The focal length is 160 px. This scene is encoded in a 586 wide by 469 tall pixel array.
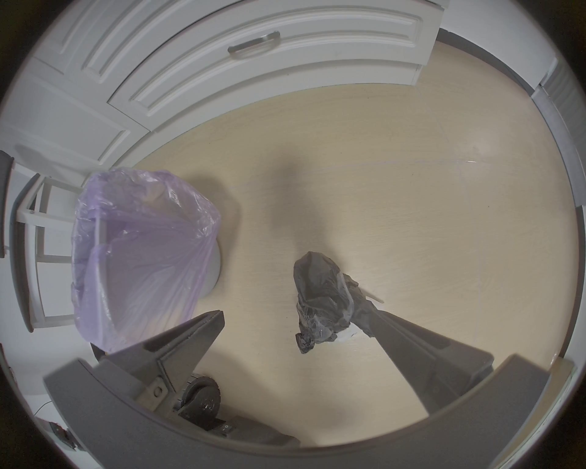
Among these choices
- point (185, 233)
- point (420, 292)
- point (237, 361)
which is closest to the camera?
point (185, 233)

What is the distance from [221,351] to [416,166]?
59.0 cm

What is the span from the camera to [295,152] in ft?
1.030

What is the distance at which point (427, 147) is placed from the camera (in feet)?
0.846

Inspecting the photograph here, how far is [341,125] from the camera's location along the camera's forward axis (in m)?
0.300

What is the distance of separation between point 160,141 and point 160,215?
1.642 feet

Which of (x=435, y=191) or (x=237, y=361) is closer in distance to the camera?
(x=435, y=191)

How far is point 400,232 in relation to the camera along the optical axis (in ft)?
0.841

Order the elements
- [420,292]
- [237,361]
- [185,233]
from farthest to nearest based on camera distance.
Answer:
[237,361]
[420,292]
[185,233]

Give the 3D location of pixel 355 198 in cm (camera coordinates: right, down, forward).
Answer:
(11.6, -6.7, 28.0)

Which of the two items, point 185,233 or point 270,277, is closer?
point 185,233

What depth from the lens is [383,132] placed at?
0.920 feet

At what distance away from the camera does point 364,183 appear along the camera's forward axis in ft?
0.914

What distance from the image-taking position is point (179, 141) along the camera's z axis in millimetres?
403

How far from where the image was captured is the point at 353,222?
0.276 metres

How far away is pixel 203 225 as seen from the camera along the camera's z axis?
0.209 m

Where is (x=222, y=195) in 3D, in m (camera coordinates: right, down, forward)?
(-0.163, -0.090, 0.341)

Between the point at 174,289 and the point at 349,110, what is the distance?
470 millimetres

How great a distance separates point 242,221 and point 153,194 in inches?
7.27

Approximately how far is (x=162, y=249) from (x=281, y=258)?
197 mm

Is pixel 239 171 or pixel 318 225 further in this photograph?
pixel 239 171

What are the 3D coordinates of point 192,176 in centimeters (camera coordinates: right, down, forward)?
(-27.0, -15.6, 36.7)

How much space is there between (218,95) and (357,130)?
0.360 metres
